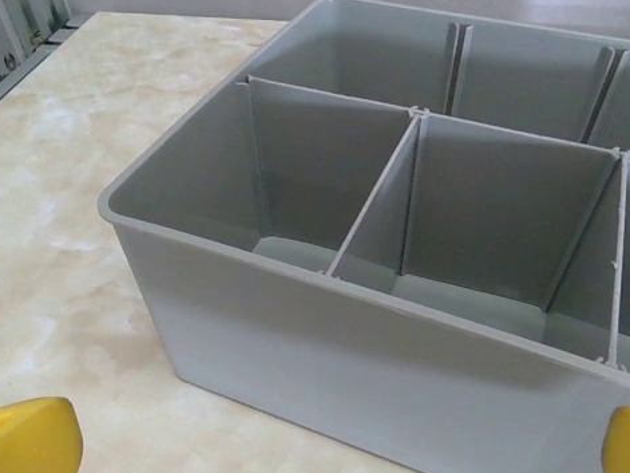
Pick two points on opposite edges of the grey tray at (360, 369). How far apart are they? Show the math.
True span ≈ 16.7 cm
Opposite edges: (415, 469), (476, 17)
Span in pixels = √((476 - 415)² + (469 - 17)²) = 456 px
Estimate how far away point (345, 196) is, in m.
0.20
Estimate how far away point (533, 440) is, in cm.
12.7
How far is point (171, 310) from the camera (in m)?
0.15
